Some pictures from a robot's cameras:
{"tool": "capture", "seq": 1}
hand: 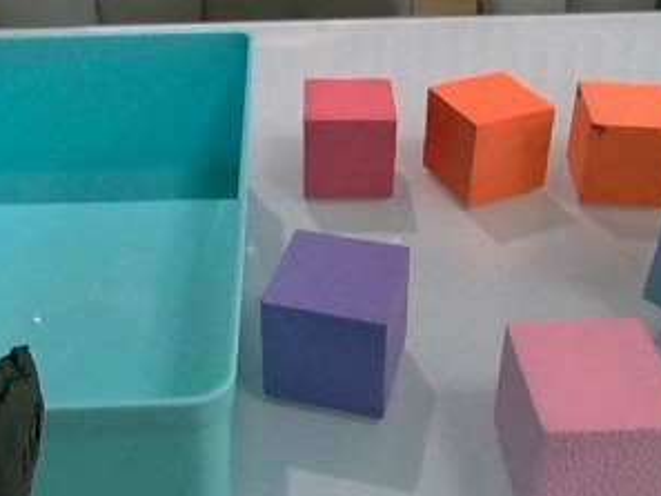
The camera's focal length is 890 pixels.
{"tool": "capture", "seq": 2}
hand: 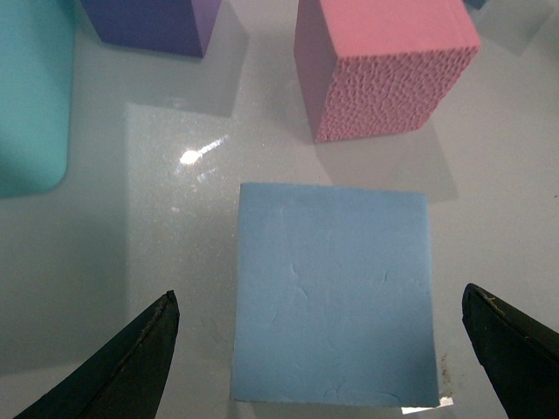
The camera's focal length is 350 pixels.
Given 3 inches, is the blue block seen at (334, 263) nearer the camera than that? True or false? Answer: false
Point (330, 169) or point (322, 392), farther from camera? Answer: point (330, 169)
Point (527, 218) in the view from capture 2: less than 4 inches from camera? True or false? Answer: false
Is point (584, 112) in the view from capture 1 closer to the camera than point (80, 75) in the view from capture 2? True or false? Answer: false
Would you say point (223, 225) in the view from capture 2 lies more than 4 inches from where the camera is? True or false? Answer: true
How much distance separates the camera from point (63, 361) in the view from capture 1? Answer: ~17.9 inches
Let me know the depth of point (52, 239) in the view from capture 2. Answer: ~6.3 inches
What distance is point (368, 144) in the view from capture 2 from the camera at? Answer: ~7.3 inches
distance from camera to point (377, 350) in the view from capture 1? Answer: ~15.6 inches
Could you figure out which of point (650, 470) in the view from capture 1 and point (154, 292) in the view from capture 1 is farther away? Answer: point (154, 292) in the view from capture 1
